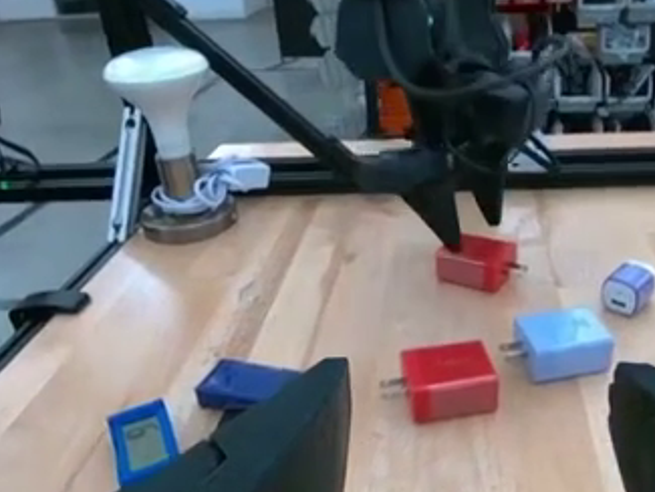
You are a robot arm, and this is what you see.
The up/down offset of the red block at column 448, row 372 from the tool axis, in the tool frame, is 14.6 centimetres down.
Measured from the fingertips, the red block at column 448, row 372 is 30.3 centimetres away.
